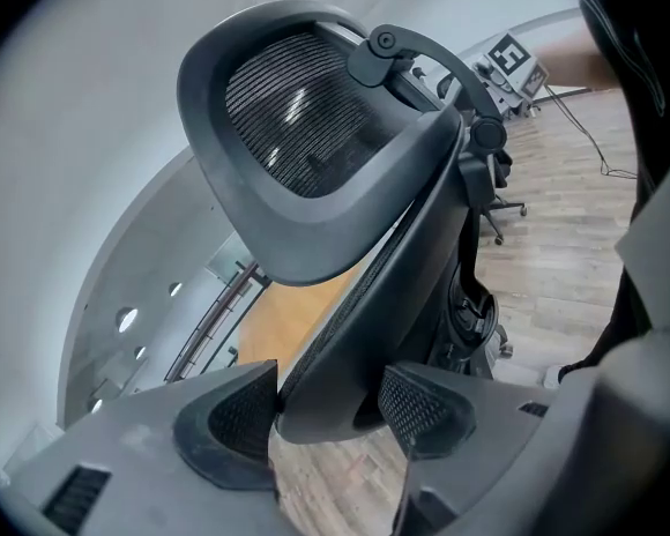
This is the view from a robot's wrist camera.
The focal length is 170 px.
Work out how far the spot at <176, 245> is from the camera's viewpoint. Report lengths in m. Answer in a sentence.
The z-distance from the camera to the spot at <176, 245> is 3.80 m.
What's the z-distance of the spot at <243, 248> from the camera in m? Tell me briefly.
The depth of the spot at <243, 248> is 6.19 m.
Looking at this photo, what's the depth of the spot at <209, 203> in m? Answer in a sentence.
The spot at <209, 203> has a depth from the camera of 4.13 m.
The spot at <186, 146> and the spot at <179, 337>: which one is nearer to the camera? Answer in a sentence.
Comparing how far the spot at <186, 146> and the spot at <179, 337> are from the camera, the nearer is the spot at <186, 146>.
How do the spot at <226, 260> and the spot at <248, 343> compare, which is closer to the camera? Answer in a sentence.
Checking the spot at <226, 260> against the spot at <248, 343>, the one with less depth is the spot at <248, 343>.
